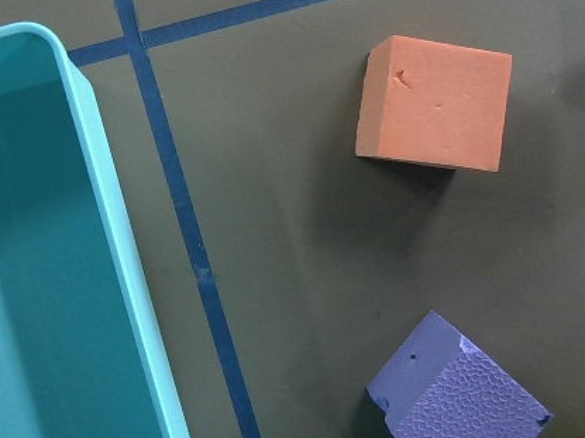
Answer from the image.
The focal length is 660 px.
**Question:** Is the orange cube's width under 20 centimetres? Answer yes or no.
**Answer:** Yes.

**Question:** Report the depth value at the orange cube. Round it. Tell me briefly.
**Answer:** The orange cube has a depth from the camera of 33 centimetres.

